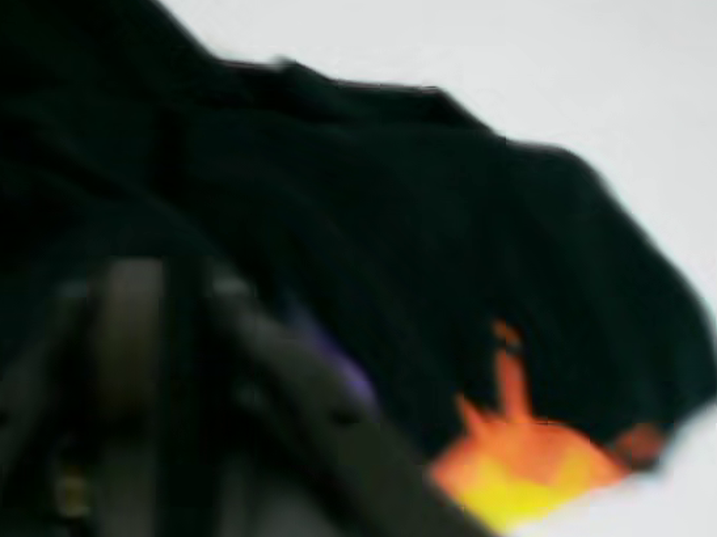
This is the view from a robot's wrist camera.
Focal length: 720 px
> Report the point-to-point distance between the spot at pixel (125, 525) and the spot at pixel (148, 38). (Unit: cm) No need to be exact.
~19 cm.
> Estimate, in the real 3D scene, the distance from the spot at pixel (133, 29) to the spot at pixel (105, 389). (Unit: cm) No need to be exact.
~19 cm.
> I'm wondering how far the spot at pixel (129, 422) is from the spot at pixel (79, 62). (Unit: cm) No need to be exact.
~18 cm.
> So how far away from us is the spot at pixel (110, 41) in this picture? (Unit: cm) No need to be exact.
~24 cm.
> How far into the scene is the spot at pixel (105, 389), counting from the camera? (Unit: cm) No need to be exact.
~9 cm.
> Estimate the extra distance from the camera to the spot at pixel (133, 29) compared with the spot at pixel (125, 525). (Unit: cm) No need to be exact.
~15 cm.
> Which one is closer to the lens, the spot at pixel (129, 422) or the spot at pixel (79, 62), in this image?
The spot at pixel (129, 422).
